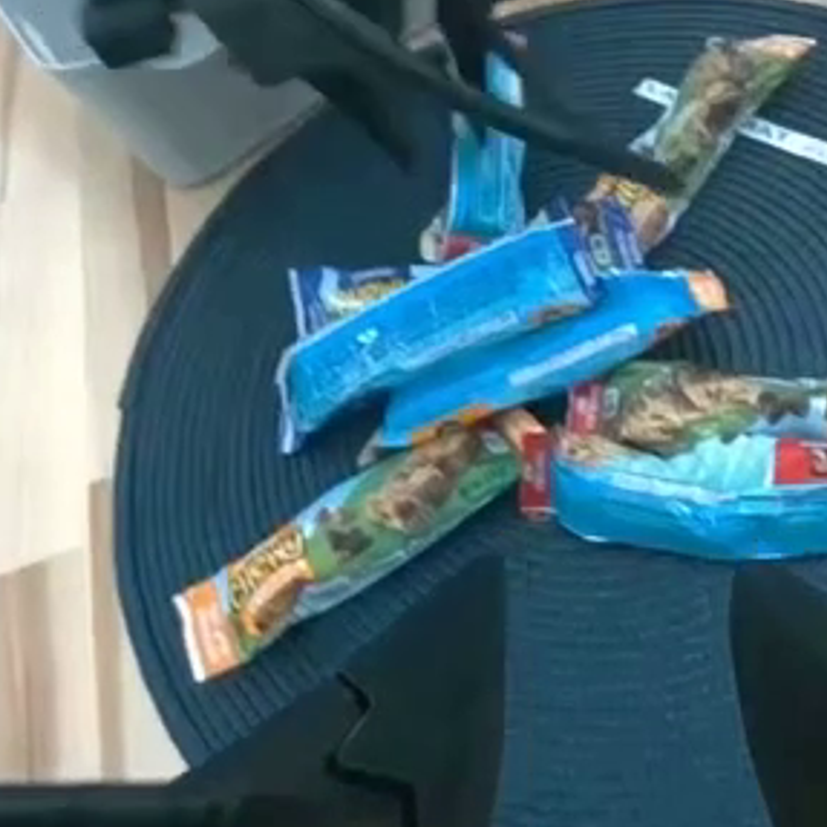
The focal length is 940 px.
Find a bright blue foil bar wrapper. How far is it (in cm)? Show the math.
Position in the image: (511, 286)
Edges: (404, 286), (439, 358)
Span in pixels = sqrt((439 - 404)^2 + (358 - 286)^2) = 80 px
True span ≈ 2.9 cm
Depth = focal length * true span / span in pixels = 940 * 2.9 / 80 = 34.1 cm
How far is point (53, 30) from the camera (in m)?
0.431
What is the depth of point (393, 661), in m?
0.077
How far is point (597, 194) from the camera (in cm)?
34.6
